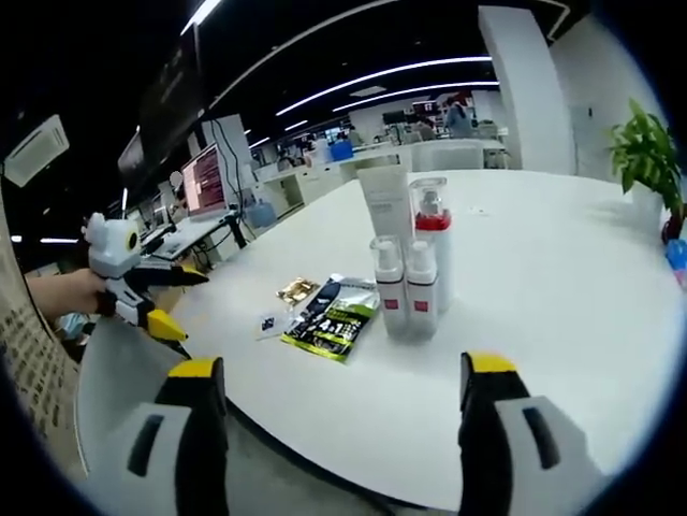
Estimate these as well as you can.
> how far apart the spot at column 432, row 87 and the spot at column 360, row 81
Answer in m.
1.689 m.
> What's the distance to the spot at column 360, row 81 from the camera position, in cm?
380.8 cm.
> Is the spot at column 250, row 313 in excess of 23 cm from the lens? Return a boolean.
True
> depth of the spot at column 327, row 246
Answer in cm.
54.6 cm.
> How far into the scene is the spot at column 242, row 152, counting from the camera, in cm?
410.3 cm.
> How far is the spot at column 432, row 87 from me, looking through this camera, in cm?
380.8 cm.
